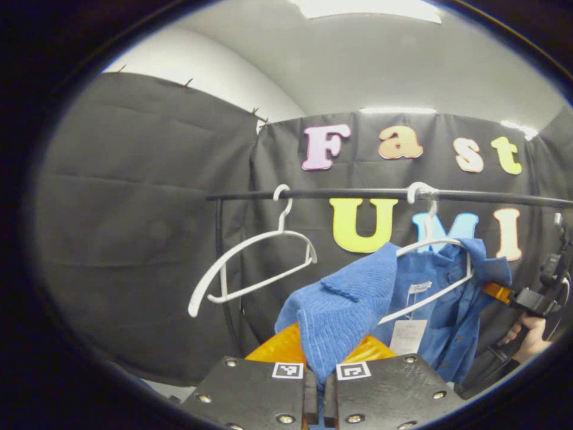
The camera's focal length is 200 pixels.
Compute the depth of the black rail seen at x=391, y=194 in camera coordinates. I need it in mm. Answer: ~271 millimeters
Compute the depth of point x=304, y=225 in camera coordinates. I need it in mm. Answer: ~994 millimeters
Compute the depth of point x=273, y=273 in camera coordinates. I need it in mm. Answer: ~984 millimeters
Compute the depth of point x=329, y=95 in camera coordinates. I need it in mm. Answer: ~2290 millimeters
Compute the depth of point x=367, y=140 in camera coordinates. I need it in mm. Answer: ~990 millimeters
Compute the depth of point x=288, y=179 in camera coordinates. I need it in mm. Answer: ~1169 millimeters
